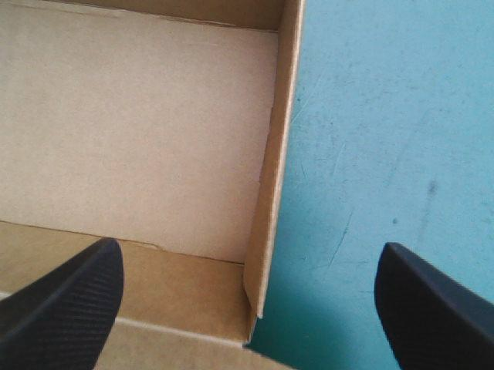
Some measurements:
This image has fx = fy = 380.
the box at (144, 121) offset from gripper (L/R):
left 81 millimeters
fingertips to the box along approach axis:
187 millimeters
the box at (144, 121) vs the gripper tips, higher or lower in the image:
higher
